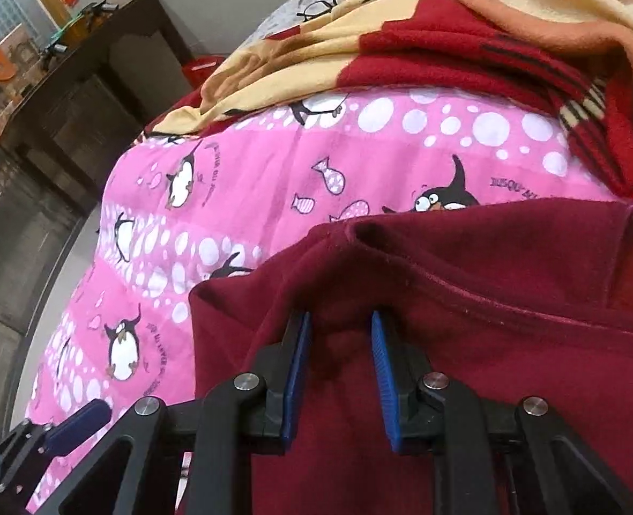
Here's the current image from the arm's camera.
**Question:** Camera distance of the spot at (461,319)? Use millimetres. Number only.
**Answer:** 101

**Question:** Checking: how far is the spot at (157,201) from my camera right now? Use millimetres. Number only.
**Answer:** 246

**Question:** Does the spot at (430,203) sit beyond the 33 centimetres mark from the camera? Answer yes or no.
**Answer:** No.

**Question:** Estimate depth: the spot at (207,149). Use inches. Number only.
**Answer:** 8.5

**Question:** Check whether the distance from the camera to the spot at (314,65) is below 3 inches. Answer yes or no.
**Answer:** No.

